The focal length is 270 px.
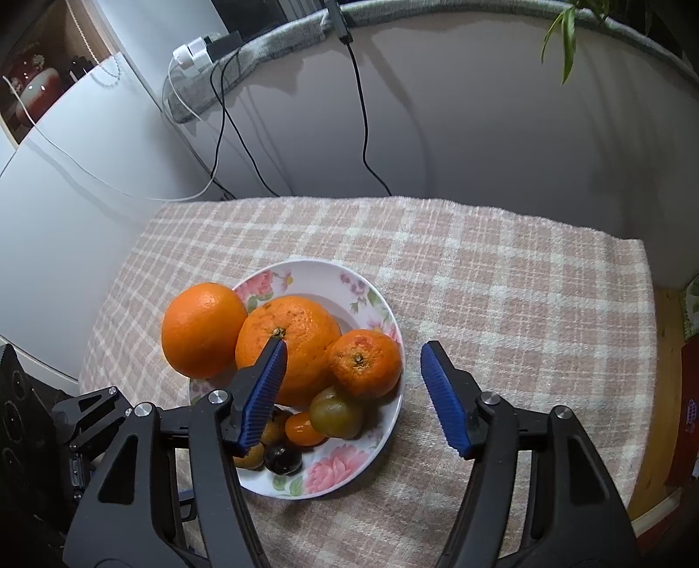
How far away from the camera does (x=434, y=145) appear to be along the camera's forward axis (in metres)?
0.338

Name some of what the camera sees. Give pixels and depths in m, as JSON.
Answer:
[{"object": "fruit plate", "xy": [350, 472], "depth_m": 0.120}]

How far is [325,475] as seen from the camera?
0.413 feet

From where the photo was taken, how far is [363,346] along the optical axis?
5.05 inches

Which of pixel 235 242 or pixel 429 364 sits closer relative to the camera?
pixel 429 364

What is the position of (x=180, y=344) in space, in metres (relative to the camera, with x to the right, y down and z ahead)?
(-0.113, 0.045, 0.147)

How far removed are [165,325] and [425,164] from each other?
386 mm

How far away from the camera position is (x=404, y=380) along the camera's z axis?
13.8 cm

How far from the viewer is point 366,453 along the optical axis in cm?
12.4

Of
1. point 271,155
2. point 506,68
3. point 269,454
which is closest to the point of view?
point 269,454

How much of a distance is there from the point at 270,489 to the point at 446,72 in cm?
42.1

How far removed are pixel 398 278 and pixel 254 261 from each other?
0.517 ft

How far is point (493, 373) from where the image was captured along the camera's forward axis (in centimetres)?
15.2

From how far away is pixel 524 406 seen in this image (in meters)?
0.133

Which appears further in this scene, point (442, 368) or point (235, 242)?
point (235, 242)

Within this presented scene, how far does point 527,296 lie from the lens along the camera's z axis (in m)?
0.169

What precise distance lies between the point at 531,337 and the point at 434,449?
10.1 centimetres

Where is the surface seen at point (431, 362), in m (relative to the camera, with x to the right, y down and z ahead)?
(0.032, 0.035, 0.102)
